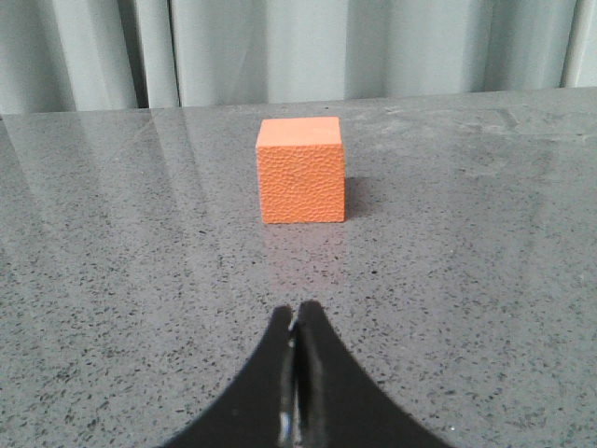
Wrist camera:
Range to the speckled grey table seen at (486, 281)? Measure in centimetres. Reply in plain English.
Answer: The camera sees the speckled grey table seen at (486, 281) at a depth of 26.1 centimetres.
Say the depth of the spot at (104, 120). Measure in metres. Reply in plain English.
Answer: The distance from the camera to the spot at (104, 120) is 0.597 metres.
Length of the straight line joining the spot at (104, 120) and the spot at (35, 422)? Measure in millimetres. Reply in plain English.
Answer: Between the spot at (104, 120) and the spot at (35, 422), the distance is 476 millimetres.
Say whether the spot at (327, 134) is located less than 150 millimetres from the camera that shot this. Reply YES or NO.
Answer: NO.
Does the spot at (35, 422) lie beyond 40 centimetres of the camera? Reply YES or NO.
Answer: NO.
